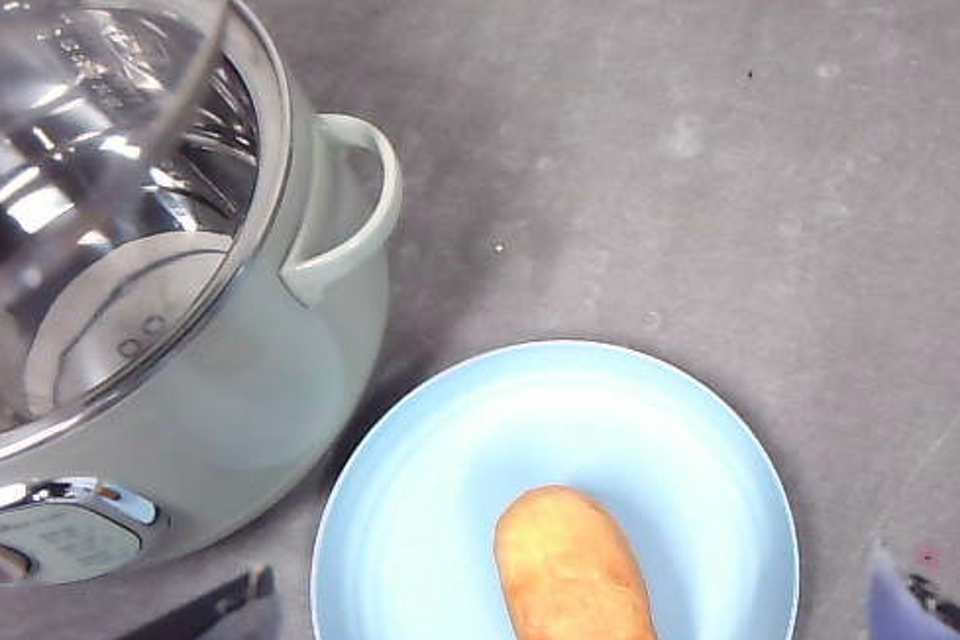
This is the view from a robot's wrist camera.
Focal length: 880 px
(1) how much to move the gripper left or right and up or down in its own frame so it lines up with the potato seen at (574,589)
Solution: Move 0.1 centimeters left and 10.2 centimeters down.
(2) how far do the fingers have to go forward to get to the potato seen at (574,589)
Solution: 16.2 centimeters along the approach axis.
